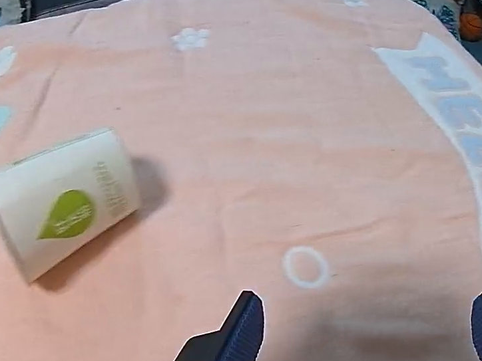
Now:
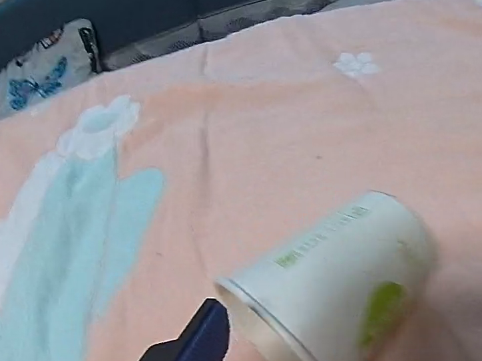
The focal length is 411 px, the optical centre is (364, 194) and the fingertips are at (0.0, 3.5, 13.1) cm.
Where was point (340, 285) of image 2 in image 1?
[36, 184]
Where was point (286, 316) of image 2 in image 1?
[0, 202]
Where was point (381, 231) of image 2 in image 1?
[86, 151]
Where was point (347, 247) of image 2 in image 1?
[55, 159]
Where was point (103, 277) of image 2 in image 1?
out of view
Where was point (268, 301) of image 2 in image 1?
out of view
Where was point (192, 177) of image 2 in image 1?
[26, 115]
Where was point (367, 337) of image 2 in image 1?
[50, 231]
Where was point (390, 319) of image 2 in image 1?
[77, 225]
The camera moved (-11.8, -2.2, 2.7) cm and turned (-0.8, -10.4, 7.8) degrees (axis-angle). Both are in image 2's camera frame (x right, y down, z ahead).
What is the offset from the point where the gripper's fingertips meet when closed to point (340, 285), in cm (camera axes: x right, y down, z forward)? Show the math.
Same point in image 1: (36, 184)
Lens distortion: too large to triangulate
Estimated depth ≈ 15.2 cm
Right of the camera = (x − centre x) × depth ÷ focal length = (340 − 364) × 15.2 ÷ 411 = -0.9 cm
Down from the camera = (y − centre y) × depth ÷ focal length = (285 − 194) × 15.2 ÷ 411 = 3.4 cm
Offset = (right, down, depth) − fingertips = (-0.9, 3.4, 15.2) − (0.0, 3.5, 13.1) = (-0.9, -0.1, 2.1) cm
If I closed now, would that point be between the fingertips? no
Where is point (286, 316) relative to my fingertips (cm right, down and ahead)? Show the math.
Same point in image 1: (0, 202)
Lens distortion: too large to triangulate
Estimated depth ≈ 13.7 cm
Right of the camera ≈ -2.7 cm
Down from the camera ≈ 4.2 cm
Offset = (right, down, depth) − fingertips = (-2.7, 4.2, 13.7) − (0.0, 3.5, 13.1) = (-2.7, 0.7, 0.6) cm
If I closed now, would that point be between the fingertips? maybe
